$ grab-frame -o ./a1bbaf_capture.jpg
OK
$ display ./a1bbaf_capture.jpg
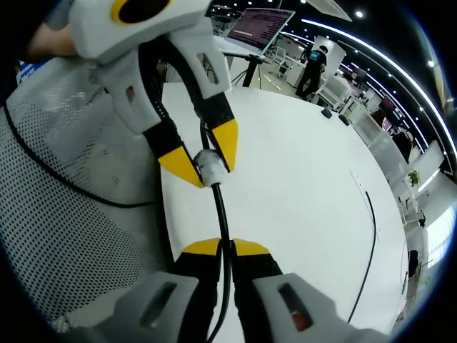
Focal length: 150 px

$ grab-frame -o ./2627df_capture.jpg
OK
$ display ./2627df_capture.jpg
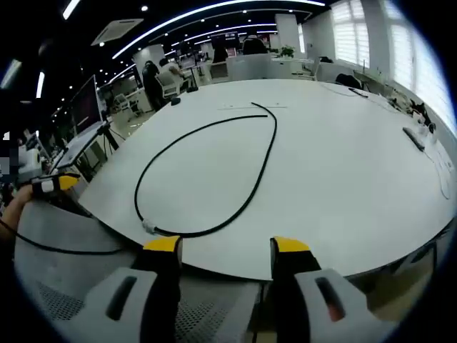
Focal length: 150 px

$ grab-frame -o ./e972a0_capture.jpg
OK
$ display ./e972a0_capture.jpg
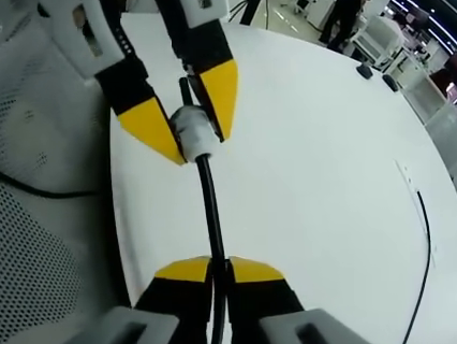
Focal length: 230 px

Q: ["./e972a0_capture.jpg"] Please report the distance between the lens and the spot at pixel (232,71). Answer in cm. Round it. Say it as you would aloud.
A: eleven centimetres
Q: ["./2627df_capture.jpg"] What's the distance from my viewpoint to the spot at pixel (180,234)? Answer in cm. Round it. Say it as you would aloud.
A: twenty-four centimetres
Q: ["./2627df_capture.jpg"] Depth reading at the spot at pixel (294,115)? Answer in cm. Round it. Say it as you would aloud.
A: forty-seven centimetres
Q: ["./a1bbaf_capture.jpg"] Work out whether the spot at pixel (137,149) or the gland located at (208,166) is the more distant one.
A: the spot at pixel (137,149)
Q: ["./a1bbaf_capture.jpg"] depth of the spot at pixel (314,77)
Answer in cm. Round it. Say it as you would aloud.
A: two hundred forty-five centimetres
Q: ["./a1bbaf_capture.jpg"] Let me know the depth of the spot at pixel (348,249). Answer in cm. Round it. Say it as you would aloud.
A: twenty-three centimetres
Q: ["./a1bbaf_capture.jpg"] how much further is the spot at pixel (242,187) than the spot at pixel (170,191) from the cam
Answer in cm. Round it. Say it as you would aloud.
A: four centimetres
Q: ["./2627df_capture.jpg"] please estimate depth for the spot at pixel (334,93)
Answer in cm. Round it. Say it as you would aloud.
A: sixty-two centimetres
